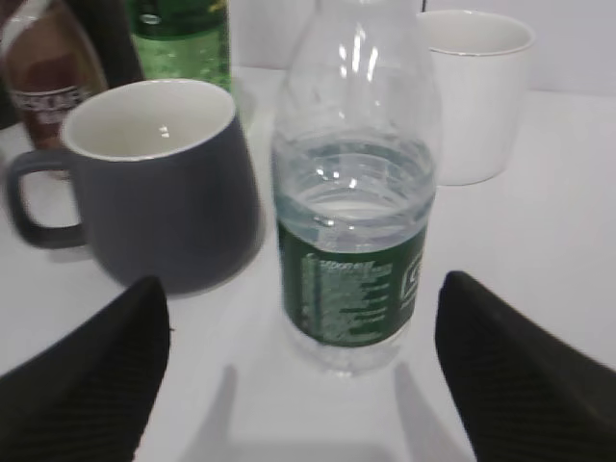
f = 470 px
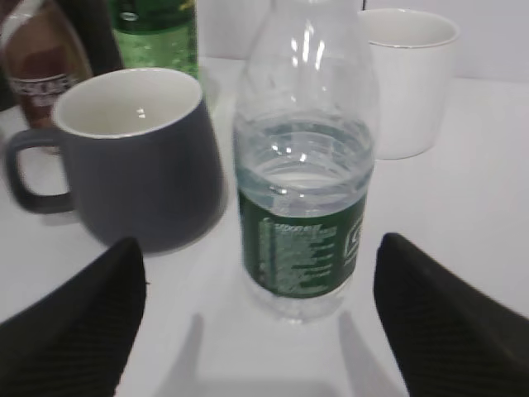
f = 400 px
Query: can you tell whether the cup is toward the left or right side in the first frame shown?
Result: left
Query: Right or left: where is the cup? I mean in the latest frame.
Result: left
